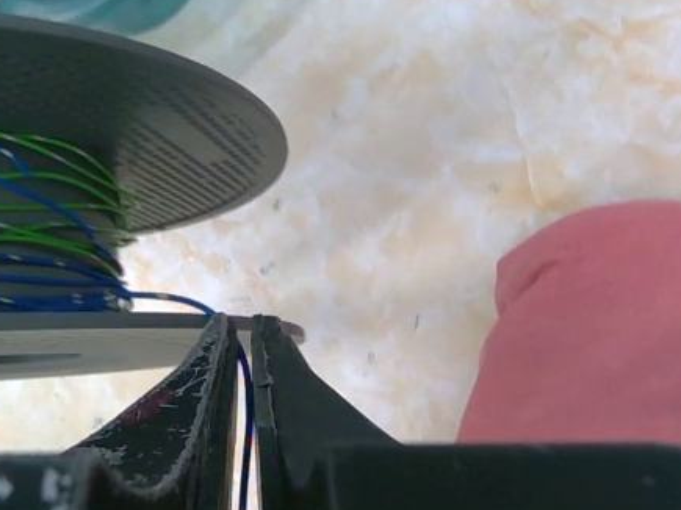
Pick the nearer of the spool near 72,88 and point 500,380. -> Depth-wise, of the spool near 72,88 and point 500,380, the nearer is the spool near 72,88.
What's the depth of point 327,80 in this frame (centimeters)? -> From the viewpoint of this photo, point 327,80 is 40.5 cm away.
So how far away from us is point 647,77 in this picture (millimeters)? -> The z-distance from the camera to point 647,77 is 363 mm.
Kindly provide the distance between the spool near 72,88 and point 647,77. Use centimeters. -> Measured in 3D, the distance from the spool near 72,88 to point 647,77 is 30.5 cm.
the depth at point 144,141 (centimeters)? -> Along the camera's viewing axis, point 144,141 is 19.7 cm out.
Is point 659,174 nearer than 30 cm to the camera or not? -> No
